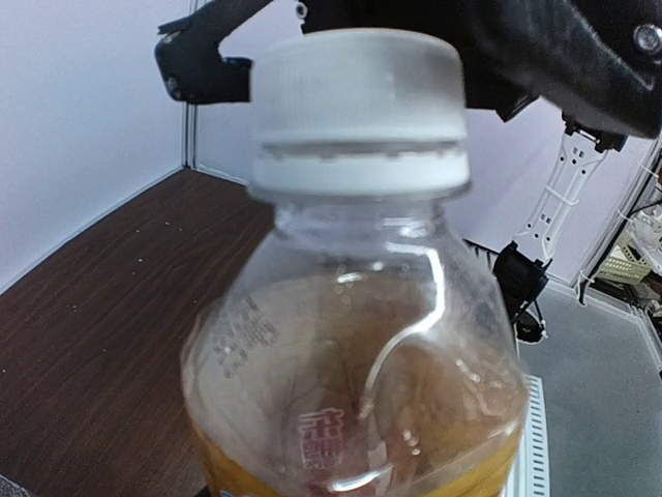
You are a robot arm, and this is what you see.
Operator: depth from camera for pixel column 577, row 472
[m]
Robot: approx. 0.340 m
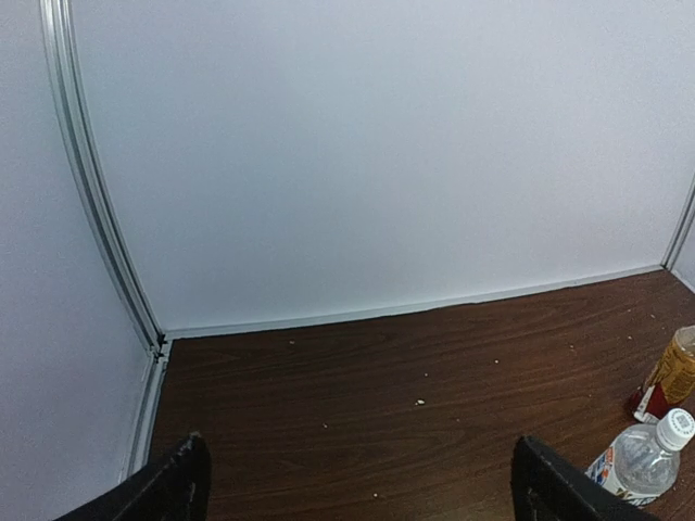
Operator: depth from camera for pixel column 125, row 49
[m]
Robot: approx. 0.333 m
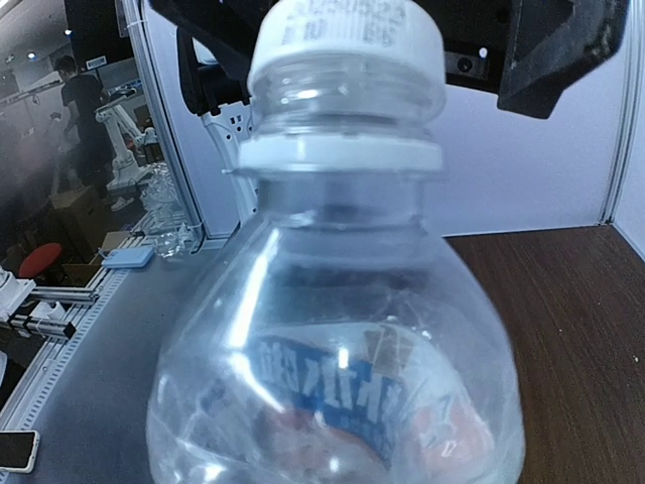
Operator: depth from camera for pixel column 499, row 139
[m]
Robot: approx. 0.607 m
